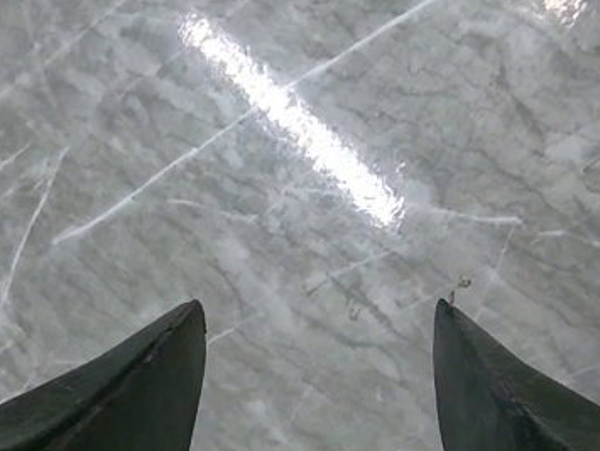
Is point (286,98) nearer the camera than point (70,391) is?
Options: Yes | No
No
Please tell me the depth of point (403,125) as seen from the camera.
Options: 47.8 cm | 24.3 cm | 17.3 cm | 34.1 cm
24.3 cm
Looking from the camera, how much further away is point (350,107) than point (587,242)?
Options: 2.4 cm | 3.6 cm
3.6 cm
